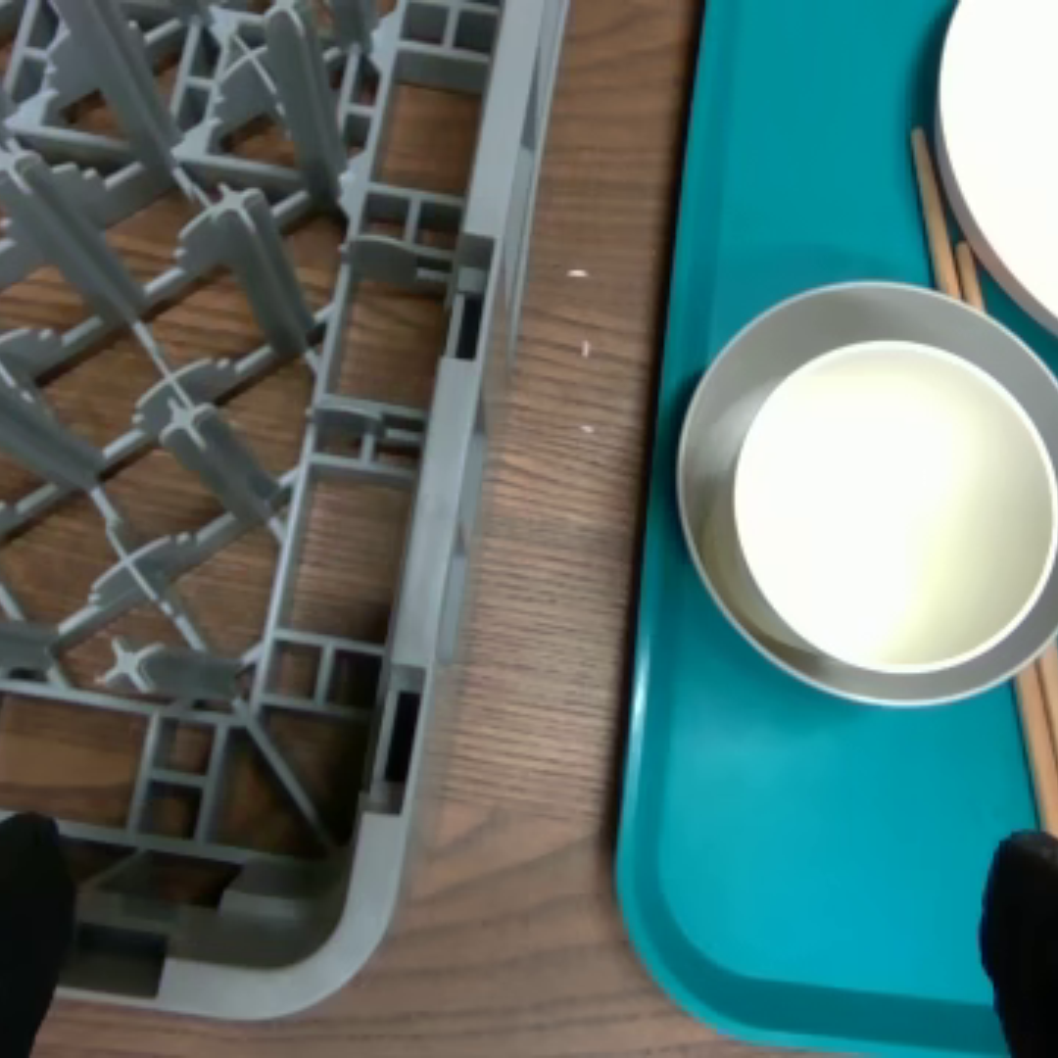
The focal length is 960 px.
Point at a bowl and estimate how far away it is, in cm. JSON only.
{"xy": [891, 515], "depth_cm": 22.0}
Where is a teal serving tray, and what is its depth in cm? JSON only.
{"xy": [818, 809], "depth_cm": 29.3}
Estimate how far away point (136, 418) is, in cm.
27.5
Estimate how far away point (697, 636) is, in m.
0.300
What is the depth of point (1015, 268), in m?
0.311
